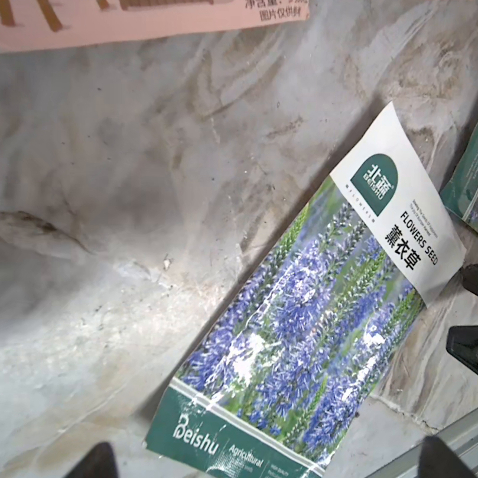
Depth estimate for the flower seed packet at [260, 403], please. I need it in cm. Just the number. 18.8
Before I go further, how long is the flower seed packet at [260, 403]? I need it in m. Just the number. 0.175
